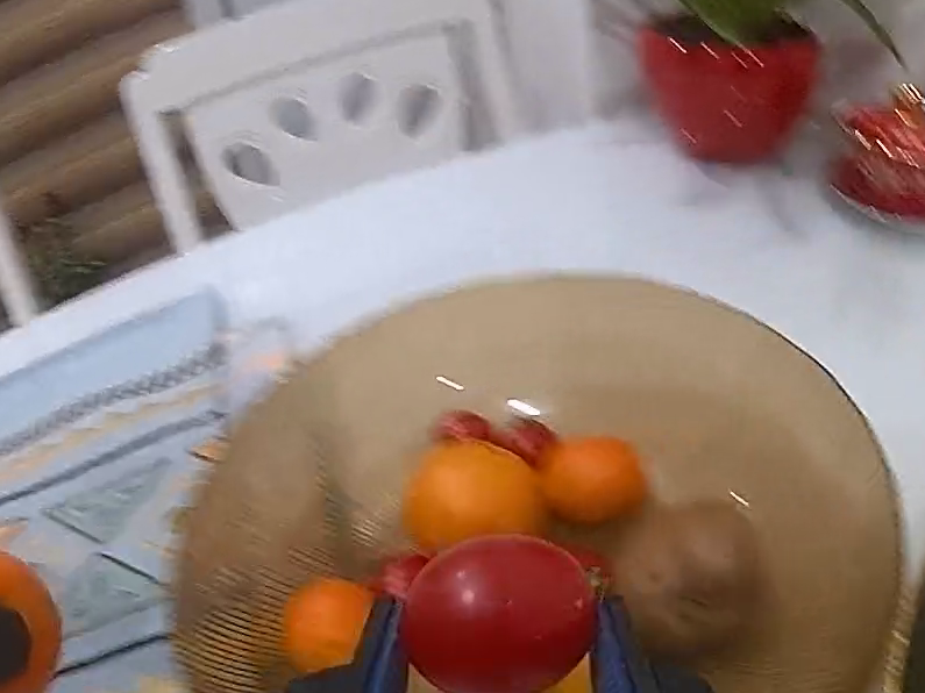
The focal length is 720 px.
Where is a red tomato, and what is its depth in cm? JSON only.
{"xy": [500, 618], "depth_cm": 10.9}
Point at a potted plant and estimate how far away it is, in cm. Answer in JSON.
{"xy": [727, 22], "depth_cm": 46.5}
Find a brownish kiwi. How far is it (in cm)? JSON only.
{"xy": [698, 563], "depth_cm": 24.4}
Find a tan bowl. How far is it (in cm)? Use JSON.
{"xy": [727, 359], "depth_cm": 30.7}
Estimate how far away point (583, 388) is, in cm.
34.2
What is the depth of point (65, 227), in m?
1.58
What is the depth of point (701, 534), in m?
0.25
